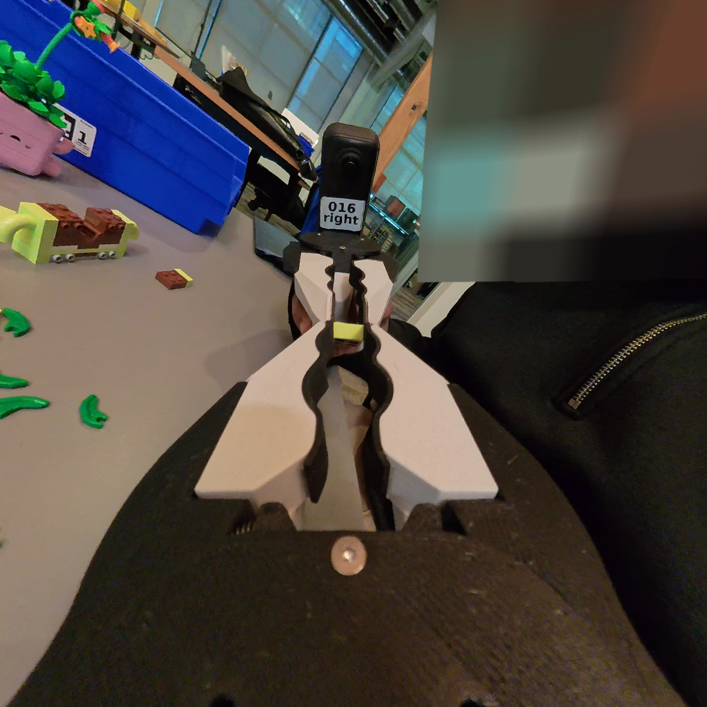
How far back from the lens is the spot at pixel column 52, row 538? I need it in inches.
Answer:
About 4.2 inches.
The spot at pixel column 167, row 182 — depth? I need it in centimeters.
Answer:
About 32.2 centimeters.
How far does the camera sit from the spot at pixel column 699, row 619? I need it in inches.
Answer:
About 4.9 inches.
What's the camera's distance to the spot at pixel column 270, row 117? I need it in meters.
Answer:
About 1.295 meters.
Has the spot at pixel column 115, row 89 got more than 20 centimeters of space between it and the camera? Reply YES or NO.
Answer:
YES.
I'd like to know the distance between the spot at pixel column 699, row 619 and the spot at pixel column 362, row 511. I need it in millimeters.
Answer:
About 161 millimeters.
